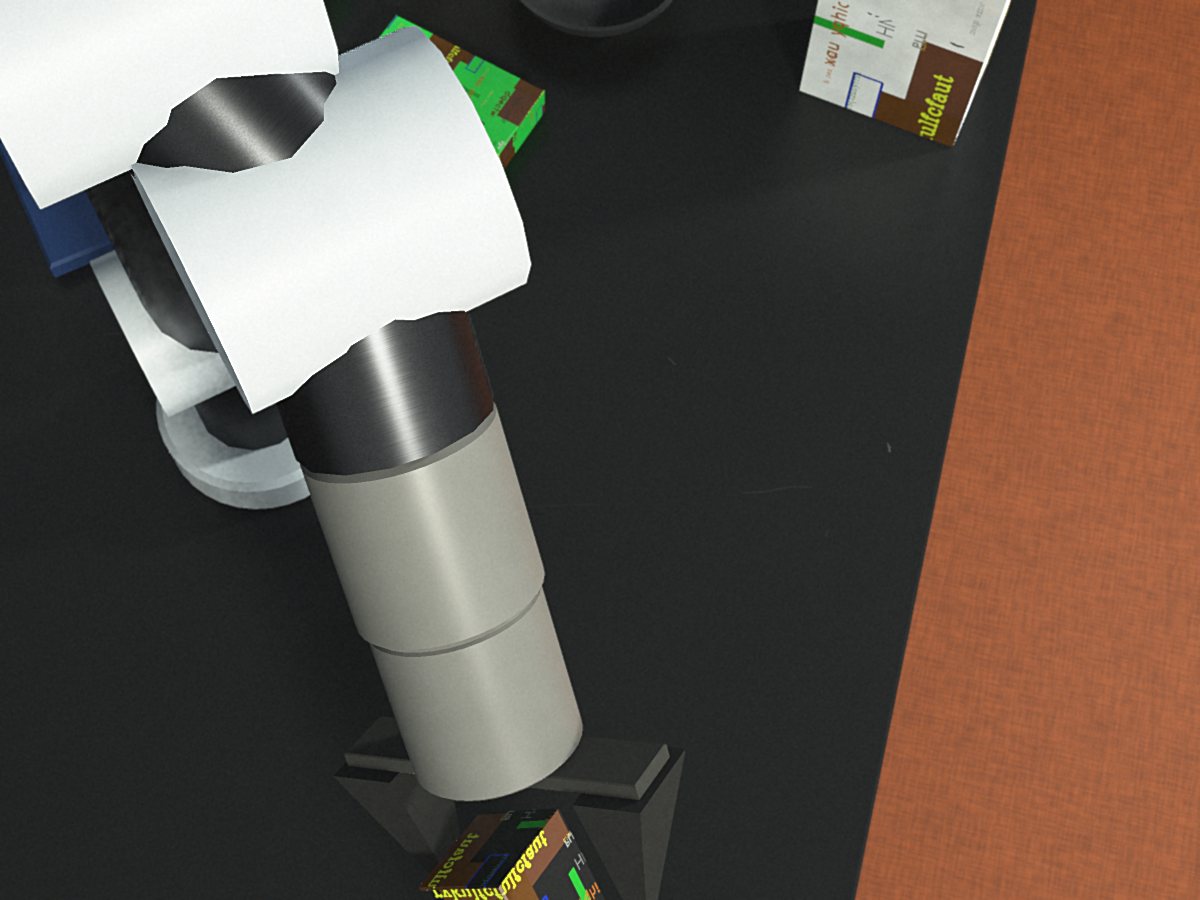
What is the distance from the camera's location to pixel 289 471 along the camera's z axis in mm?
971

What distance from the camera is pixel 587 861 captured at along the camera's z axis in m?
0.928

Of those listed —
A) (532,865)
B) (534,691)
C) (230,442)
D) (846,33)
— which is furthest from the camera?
(846,33)

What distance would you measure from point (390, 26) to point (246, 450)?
0.298 meters

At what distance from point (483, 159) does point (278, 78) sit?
0.060m

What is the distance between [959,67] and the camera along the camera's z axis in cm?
102.5

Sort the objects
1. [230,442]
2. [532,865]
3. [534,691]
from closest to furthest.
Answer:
1. [534,691]
2. [532,865]
3. [230,442]

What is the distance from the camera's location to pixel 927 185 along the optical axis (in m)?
1.086

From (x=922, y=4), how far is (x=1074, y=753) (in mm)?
967

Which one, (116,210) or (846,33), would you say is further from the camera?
(846,33)

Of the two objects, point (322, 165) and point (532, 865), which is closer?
point (322, 165)

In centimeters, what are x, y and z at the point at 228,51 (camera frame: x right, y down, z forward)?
(-10.0, -10.7, 47.1)

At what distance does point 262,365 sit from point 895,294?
24.71 inches

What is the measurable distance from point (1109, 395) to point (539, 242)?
3.281 ft

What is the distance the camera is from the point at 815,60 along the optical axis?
42.37 inches

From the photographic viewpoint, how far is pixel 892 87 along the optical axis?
3.504ft

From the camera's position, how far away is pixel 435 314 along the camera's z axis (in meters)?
0.519

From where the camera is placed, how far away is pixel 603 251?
106.6 cm

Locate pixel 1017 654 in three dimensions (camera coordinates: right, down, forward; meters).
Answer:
(0.421, 0.206, 1.768)

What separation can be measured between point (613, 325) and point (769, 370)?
97 millimetres

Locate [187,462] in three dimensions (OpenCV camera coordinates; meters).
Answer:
(-0.229, 0.007, 0.973)

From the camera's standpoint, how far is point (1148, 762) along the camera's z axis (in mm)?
1729

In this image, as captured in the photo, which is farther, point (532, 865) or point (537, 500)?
point (537, 500)
